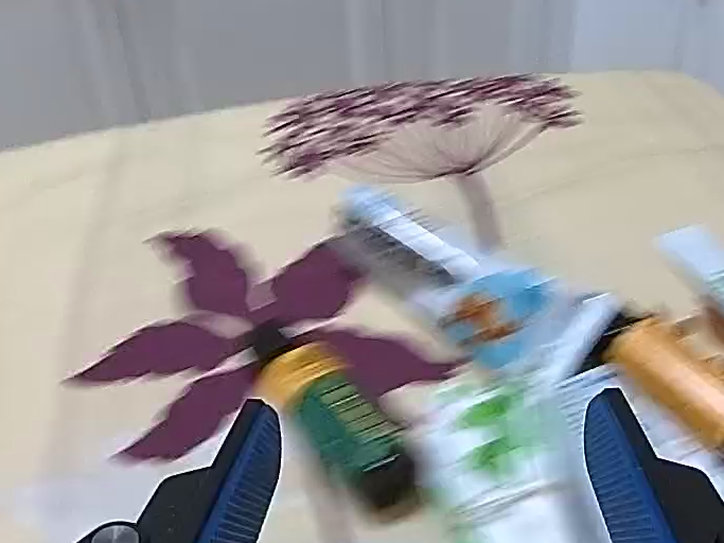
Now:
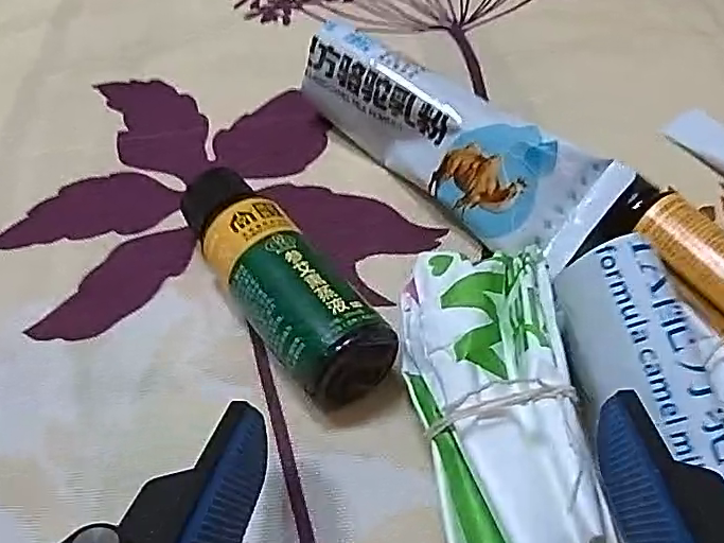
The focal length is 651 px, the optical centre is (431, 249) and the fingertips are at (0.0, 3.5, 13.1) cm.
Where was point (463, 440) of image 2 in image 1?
[479, 528]
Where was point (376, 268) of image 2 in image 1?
[404, 397]
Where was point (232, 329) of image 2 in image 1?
[290, 451]
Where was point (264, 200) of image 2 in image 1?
[317, 344]
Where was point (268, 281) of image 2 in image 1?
[320, 413]
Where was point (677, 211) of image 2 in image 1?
[652, 332]
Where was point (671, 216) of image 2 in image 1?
[647, 336]
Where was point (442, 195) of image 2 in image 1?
[453, 335]
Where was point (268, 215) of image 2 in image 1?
[322, 358]
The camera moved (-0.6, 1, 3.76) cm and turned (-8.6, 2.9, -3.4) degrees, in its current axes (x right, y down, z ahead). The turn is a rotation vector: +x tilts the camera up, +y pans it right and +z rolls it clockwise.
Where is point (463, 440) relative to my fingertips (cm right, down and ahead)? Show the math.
In image 1: (479, 528)
Lens distortion: noticeable, but triangulation still works here
With the camera's turn undone = (479, 528) rotated by (8.6, -2.9, 3.4) degrees = (431, 419)
Disparity in x = 431 - 463 = -32 px
Pixels from centre = 431 - 431 = 0 px
Depth = (focal length * move right - pixels from centre * move ahead) / disparity = (651 * (-0.6) - 0 * 3.76) / (-32) = (-390.6 - 0) / (-32) = -390.6 / (-32) = 12.2 cm
Right of the camera = (x - centre x) * depth / focal length = (463 - 431) * 12.2 / 651 = 0.6 cm
Down from the camera = (y - centre y) * depth / focal length = (440 - 249) * 12.2 / 651 = 3.6 cm
From the fingertips = (right, down, depth) - fingertips = (0.6, 3.6, 12.2) - (0.0, 3.5, 13.1) = (0.6, 0.1, -0.9) cm
Between the fingers? yes
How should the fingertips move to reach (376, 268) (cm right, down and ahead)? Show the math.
In image 1: (404, 397)
Lens distortion: too large to triangulate
Depth ~ 16.9 cm
Right of the camera = (x - centre x) * depth / focal length = (376 - 431) * 16.9 / 651 = -1.4 cm
Down from the camera = (y - centre y) * depth / focal length = (268 - 249) * 16.9 / 651 = 0.5 cm
From the fingertips = (right, down, depth) - fingertips = (-1.4, 0.5, 16.9) - (0.0, 3.5, 13.1) = (-1.4, -3.0, 3.8) cm
Between the fingers? no
